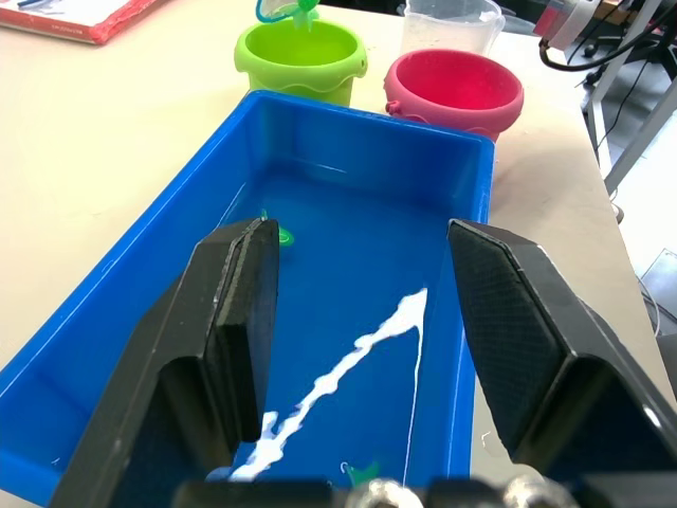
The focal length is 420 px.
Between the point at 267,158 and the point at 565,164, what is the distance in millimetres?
307

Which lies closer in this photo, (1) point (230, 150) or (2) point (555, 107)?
(1) point (230, 150)

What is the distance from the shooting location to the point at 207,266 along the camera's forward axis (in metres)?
0.067

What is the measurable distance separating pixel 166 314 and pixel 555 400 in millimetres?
58

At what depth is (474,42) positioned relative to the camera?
0.409 m

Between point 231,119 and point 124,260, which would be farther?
point 231,119

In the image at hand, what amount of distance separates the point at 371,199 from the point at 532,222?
14.4cm

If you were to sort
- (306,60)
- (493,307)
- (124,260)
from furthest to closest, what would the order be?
(306,60) > (124,260) > (493,307)

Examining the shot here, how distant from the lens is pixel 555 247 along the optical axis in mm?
341

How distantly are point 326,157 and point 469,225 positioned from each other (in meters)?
0.257

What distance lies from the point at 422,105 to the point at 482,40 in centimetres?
16.4

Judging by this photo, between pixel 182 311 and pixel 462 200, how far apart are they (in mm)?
284

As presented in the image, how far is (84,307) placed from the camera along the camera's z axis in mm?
191

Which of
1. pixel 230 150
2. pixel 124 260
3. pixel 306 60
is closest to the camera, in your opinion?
pixel 124 260

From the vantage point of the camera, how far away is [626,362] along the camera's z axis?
0.186 ft

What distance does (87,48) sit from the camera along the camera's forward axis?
1.764ft

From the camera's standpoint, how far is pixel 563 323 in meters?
0.059

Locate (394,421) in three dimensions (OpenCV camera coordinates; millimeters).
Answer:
(30, 88, 219)

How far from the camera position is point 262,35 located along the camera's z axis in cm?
37.5

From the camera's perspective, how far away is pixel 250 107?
0.305 m

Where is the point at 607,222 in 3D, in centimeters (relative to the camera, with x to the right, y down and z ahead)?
(24.2, -2.8, 36.6)

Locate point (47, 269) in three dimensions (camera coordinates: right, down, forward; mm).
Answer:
(-201, 10, 286)

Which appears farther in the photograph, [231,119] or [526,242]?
[231,119]
